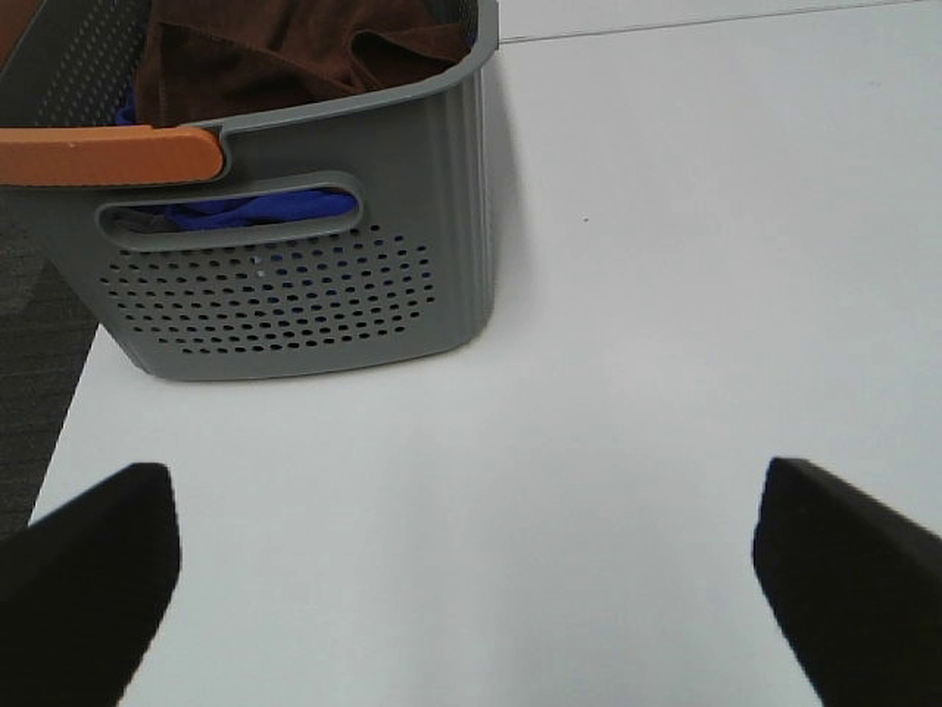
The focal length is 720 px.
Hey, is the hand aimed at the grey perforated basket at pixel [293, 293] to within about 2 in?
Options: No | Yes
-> No
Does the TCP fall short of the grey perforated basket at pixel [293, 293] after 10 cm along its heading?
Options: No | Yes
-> Yes
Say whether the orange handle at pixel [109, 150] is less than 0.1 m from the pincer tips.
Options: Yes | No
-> No
